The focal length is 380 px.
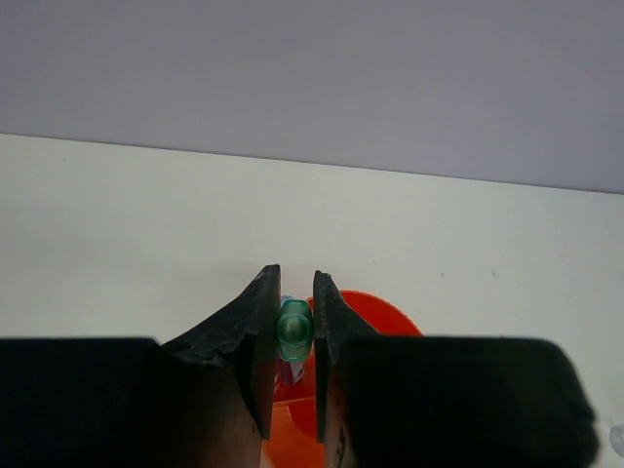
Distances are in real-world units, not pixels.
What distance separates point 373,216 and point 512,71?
0.209 meters

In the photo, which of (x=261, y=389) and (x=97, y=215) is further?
(x=97, y=215)

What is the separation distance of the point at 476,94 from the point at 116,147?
383 millimetres

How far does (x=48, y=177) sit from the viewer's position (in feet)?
1.174

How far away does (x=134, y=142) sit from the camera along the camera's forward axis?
1.316 ft

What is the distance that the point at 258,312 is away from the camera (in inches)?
3.92

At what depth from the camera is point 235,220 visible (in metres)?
0.403

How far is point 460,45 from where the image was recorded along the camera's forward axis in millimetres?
344

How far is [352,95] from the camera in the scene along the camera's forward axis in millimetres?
383

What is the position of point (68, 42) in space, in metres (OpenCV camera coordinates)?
(-0.188, -0.151, 0.292)

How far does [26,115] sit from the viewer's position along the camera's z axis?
34.9cm

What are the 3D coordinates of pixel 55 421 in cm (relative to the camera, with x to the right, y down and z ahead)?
(-2.0, 1.5, 3.0)

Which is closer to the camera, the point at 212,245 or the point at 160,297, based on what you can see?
the point at 160,297

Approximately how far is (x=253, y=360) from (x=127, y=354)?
0.160ft

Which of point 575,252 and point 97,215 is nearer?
point 97,215

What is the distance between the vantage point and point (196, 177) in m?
0.411

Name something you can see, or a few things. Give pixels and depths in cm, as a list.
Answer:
- green marker (294,330): 11.4 cm

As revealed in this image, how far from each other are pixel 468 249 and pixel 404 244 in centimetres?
9.8
